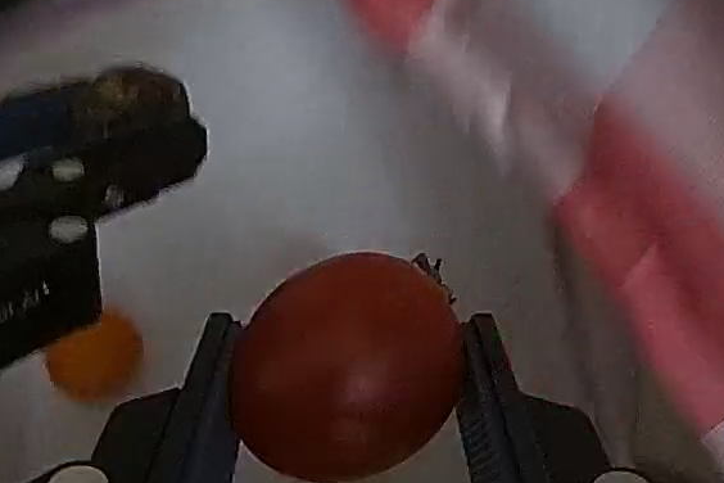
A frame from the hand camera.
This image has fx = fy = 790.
[request] Poking the orange located at (94, 361) so it drifts toward the large dark red fruit located at (351, 356): right or left side, as the camera sees it?
(A) right
(B) left
[reply] B
[request] In a Ken Burns effect going from the orange located at (94, 361) to the large dark red fruit located at (351, 356), does the view drift left or right?
(A) right
(B) left
[reply] A
[request] If the large dark red fruit located at (351, 356) and the orange located at (94, 361) were slid sideways until both sat on one line of sight from the camera, which would be hidden behind the other, the orange located at (94, 361) or the large dark red fruit located at (351, 356)?
(A) the orange
(B) the large dark red fruit
[reply] A
[request] If a sonar at the camera pinged, whose echo would come back first, the large dark red fruit located at (351, 356) or the orange located at (94, 361)?
(A) the large dark red fruit
(B) the orange
[reply] A
